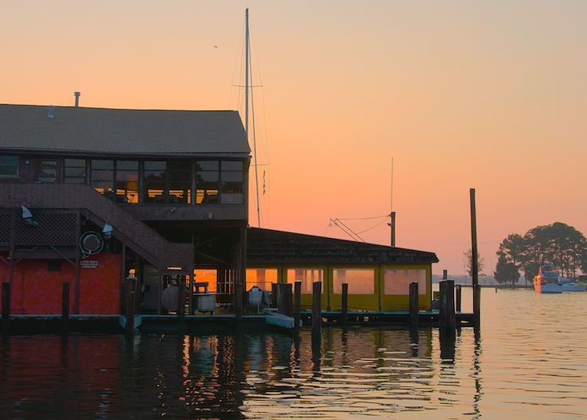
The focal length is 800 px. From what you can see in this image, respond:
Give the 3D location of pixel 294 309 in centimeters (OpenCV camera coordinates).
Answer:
(3, 406, 3282)

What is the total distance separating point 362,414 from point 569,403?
17.2ft

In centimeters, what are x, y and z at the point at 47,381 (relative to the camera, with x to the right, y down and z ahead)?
(-606, 423, 1991)

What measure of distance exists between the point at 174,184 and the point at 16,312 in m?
9.14

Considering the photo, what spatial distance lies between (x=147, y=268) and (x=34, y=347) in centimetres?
1211

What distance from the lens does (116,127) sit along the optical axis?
1641 inches

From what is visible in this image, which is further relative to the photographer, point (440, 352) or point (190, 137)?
point (190, 137)

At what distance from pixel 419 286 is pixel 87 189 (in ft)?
63.4

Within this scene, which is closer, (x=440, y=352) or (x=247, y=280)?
(x=440, y=352)

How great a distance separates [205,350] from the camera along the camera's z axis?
2802 centimetres

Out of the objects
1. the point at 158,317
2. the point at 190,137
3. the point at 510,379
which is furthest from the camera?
the point at 190,137

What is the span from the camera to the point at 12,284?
3518 centimetres

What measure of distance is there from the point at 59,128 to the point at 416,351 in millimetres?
22243

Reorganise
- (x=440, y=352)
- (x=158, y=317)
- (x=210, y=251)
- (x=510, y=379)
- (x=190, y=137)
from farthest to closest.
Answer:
1. (x=210, y=251)
2. (x=190, y=137)
3. (x=158, y=317)
4. (x=440, y=352)
5. (x=510, y=379)

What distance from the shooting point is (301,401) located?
17423mm

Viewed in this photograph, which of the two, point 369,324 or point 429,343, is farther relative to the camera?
point 369,324

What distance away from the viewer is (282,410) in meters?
16.4

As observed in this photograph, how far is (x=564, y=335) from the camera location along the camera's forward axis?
40.8 meters

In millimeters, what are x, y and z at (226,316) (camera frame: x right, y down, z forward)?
(-2835, 4473, 33996)

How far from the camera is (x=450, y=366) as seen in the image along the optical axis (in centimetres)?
2444

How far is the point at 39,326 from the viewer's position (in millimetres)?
32898

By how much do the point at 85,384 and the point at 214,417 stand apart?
538cm

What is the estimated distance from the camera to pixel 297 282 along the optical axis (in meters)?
32.3
